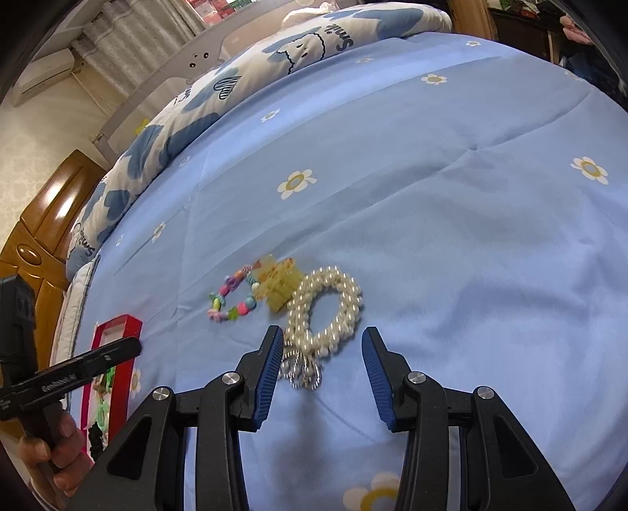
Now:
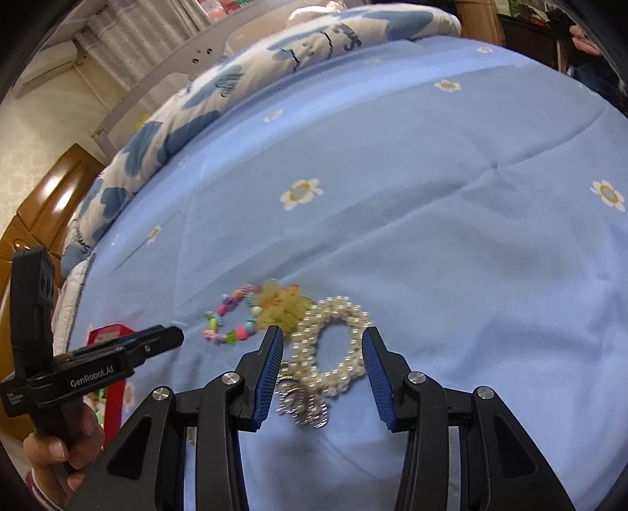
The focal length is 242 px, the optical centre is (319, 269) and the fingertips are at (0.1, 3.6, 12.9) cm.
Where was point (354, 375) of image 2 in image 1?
[343, 335]
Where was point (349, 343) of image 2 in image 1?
[339, 306]
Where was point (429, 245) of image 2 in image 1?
[412, 219]
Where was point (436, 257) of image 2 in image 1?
[417, 229]
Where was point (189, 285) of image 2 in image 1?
[194, 272]
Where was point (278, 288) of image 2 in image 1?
[275, 262]
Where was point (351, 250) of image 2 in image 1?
[341, 227]
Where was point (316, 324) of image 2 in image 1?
[309, 292]
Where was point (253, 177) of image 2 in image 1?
[252, 172]
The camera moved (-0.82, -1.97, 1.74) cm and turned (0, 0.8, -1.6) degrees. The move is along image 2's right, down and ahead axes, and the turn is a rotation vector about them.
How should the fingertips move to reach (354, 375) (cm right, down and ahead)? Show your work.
Same point in image 1: (343, 335)
Lens distortion: too large to triangulate
Depth by eye ≈ 12.9 cm
Right of the camera ≈ 2.0 cm
Down from the camera ≈ 6.1 cm
Offset = (right, down, depth) − fingertips = (2.0, 6.1, 12.9) − (0.1, 3.6, 12.9) = (1.9, 2.5, 0.0) cm
Between the fingers? no
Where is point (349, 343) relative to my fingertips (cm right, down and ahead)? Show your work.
Same point in image 1: (339, 306)
Lens distortion: small
Corrected for the turn = (339, 306) rotated by (0, -0.8, 1.6) degrees = (335, 306)
Shift in y = 306 − 343 = -37 px
Pixels from centre = 306 − 269 = 37 px
Depth = (focal length × move down − pixels from centre × move ahead) / shift = (242 × (-1.97) − 37 × 1.74) / (-37) = (-476.74 − 64.38) / (-37) = -541.12 / (-37) = 14.6 cm
Right of the camera ≈ 1.9 cm
Down from the camera ≈ 4.6 cm
Offset = (right, down, depth) − fingertips = (1.9, 4.6, 14.6) − (0.1, 3.6, 12.9) = (1.8, 1.0, 1.7) cm
Between the fingers? maybe
